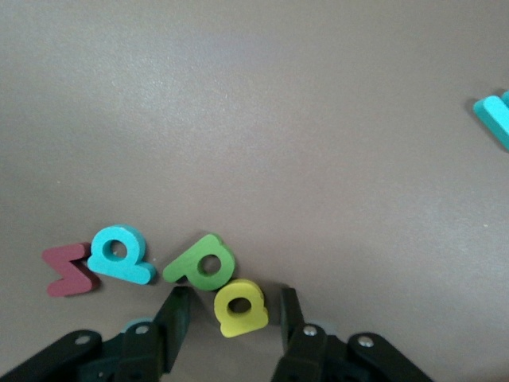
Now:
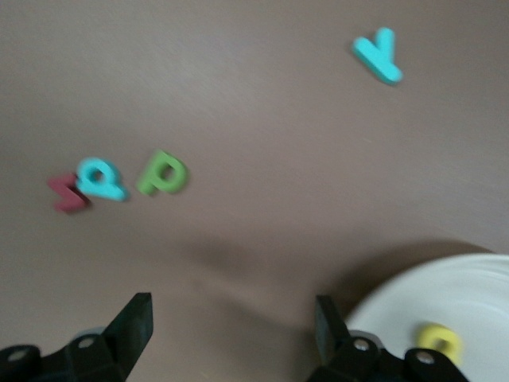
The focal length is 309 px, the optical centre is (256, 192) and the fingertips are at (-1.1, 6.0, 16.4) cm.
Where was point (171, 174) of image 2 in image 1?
[214, 265]
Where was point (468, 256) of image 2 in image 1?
out of view
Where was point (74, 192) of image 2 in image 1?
[80, 270]
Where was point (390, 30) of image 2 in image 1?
out of view
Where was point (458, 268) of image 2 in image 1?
out of view
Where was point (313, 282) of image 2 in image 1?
out of view
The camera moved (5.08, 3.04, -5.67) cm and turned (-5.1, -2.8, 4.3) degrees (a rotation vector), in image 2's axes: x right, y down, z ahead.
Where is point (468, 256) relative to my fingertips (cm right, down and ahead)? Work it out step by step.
Match in image 1: out of view, so can't triangulate
Depth by eye ≈ 18.9 cm
Right of the camera ≈ 13.2 cm
Down from the camera ≈ 4.0 cm
From the fingertips = (right, down, depth) − fingertips = (13.2, 4.0, 18.9) − (-1.1, 6.0, 16.4) = (14.3, -2.0, 2.5) cm
Is that point where the fingertips would close? no
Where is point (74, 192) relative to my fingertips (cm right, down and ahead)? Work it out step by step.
Match in image 1: (80, 270)
Lens distortion: small
Without the rotation = (80, 270) rotated by (5.1, 2.8, -4.3) degrees = (108, 252)
Parallax in y = 252 − 192 = 60 px
Pixels from centre = 252 − 192 = 60 px
Depth = (focal length × move down − pixels from centre × move ahead) / parallax = (309 × 3.04 − 60 × (-5.67)) / 60 = (939.36 − (-340.2)) / 60 = 1279.56 / 60 = 21.3 cm
Right of the camera ≈ -12.7 cm
Down from the camera ≈ 0.0 cm
From the fingertips = (right, down, depth) − fingertips = (-12.7, 0.0, 21.3) − (-1.1, 6.0, 16.4) = (-11.6, -6.0, 4.9) cm
Is that point where the fingertips would close? no
